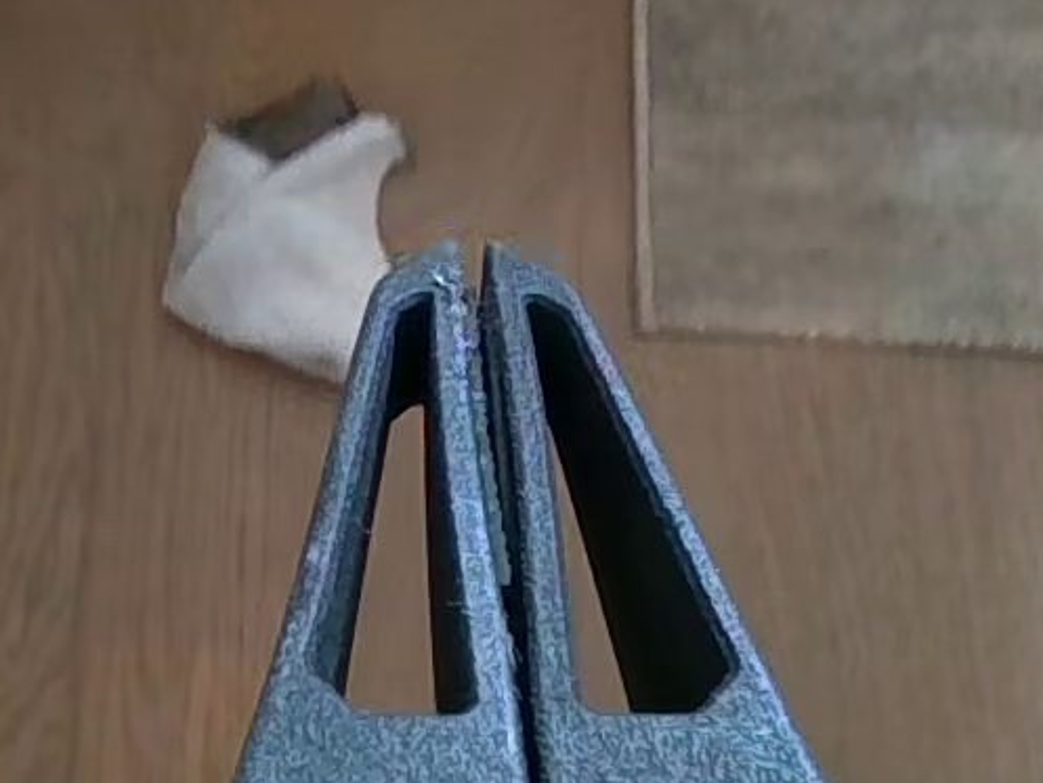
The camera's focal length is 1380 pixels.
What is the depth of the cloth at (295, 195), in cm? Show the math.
Actual size ≈ 14.7 cm
Endpoints: (243, 351), (335, 81)
Apparent size = sqrt((335 - 243)^2 + (351 - 81)^2) = 285 px
Distance from the camera = focal length * actual size / apparent size = 1380 * 14.7 / 285 = 71.2 cm
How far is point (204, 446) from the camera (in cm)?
71.1
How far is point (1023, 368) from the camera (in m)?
0.727
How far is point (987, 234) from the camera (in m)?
0.738
